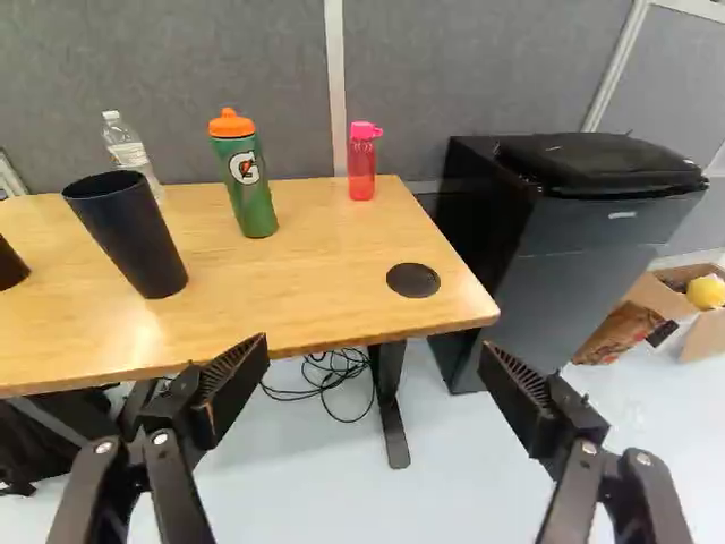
For the pink bottle at pixel x=360, y=150, the stationary target, which direction must the green bottle at pixel x=235, y=142 be moved horizontally in the image?
right

Is the black tumbler over 200 millimetres across? (yes/no)
no

Which direction, right or left, gets the black tumbler over to the pink bottle at pixel x=360, y=150?
right

The black tumbler is fixed in place. Closer to the camera or farther from it: which way does the pink bottle at pixel x=360, y=150 have to go to reach it?
closer

Does the green bottle at pixel x=235, y=142 come in wider than 150 millimetres? (yes/no)
no

